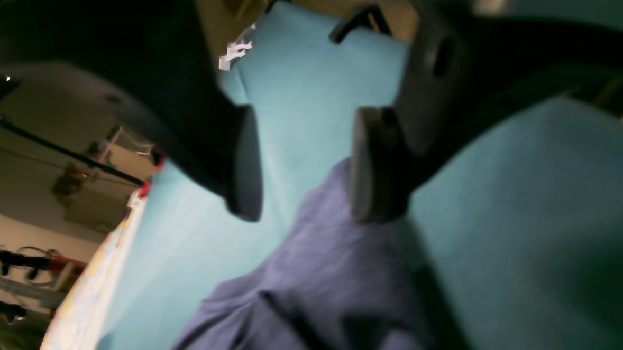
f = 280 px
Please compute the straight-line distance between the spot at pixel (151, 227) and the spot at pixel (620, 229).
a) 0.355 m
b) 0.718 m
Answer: b)
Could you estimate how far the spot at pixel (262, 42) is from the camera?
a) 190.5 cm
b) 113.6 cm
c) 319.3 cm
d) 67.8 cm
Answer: d)
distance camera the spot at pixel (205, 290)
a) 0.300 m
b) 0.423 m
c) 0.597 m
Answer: a)
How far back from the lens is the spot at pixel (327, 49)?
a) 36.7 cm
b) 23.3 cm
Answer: a)
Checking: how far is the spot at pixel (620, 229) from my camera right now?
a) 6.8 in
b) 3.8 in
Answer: b)
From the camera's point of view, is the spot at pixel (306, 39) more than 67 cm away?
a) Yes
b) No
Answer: b)
